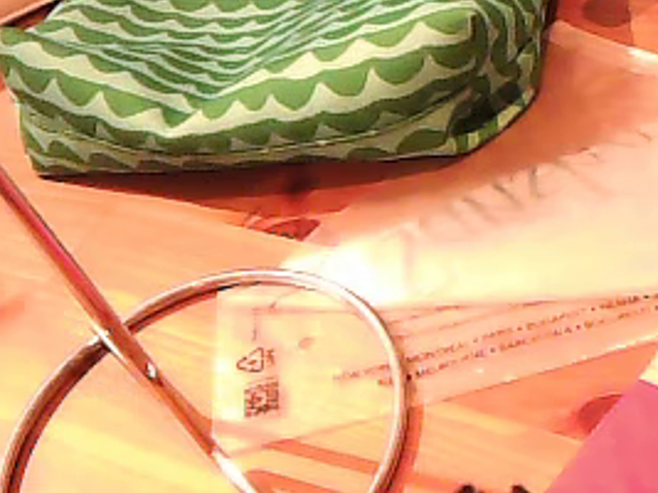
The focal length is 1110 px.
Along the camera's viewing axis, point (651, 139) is 383 mm out.
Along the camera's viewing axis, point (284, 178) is 437 mm out.
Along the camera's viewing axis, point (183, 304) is 406 mm out.
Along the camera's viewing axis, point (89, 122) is 436 mm out.
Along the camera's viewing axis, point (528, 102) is 417 mm out.
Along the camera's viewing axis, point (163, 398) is 353 mm out.
